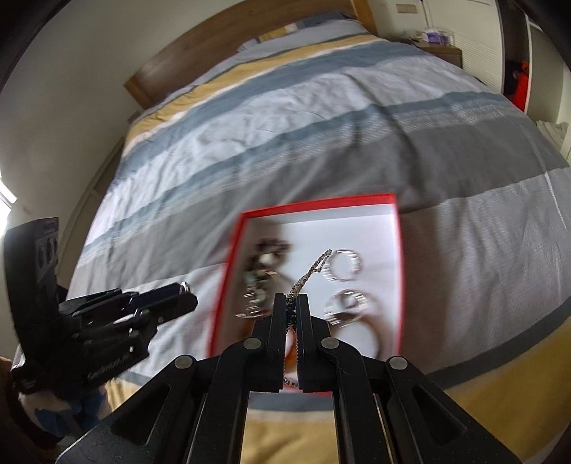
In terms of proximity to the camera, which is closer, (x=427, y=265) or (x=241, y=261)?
(x=427, y=265)

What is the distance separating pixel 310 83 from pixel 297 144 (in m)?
0.326

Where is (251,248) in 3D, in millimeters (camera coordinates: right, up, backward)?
(-55, -7, -305)

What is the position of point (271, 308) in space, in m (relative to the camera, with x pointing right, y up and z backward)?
(-0.023, -0.078, -0.254)

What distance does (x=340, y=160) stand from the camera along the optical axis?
31.5 cm

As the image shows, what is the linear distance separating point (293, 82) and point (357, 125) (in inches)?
15.73

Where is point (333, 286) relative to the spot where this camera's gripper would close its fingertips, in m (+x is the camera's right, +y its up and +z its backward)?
(0.046, -0.011, -0.109)

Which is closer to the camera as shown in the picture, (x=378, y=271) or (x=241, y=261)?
(x=378, y=271)

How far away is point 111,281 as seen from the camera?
0.429 meters

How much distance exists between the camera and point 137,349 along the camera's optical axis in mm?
95

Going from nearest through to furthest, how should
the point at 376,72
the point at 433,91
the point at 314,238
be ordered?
1. the point at 314,238
2. the point at 433,91
3. the point at 376,72

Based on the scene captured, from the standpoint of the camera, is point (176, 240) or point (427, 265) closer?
point (427, 265)

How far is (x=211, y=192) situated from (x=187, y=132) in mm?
498

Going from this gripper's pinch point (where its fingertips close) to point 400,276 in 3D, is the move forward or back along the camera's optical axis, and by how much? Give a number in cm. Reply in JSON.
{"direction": "forward", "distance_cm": 5.3}

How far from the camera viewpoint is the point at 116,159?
142.8 cm

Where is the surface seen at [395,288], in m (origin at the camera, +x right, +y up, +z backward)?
(0.108, -0.047, -0.207)

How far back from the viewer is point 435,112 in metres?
0.296

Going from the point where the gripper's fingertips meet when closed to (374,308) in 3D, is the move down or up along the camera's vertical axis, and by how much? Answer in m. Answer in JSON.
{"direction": "down", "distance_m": 0.031}

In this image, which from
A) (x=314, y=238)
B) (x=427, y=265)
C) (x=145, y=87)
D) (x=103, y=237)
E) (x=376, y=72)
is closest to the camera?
(x=427, y=265)

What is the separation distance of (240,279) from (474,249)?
0.958 feet

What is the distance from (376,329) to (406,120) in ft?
1.149

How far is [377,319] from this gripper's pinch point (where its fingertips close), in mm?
119

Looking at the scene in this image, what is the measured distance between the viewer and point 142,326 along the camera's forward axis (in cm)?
11.1

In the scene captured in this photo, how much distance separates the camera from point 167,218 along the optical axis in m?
0.438

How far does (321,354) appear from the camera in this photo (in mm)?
72

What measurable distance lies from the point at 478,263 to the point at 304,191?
0.250 metres

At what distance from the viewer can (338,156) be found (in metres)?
0.321
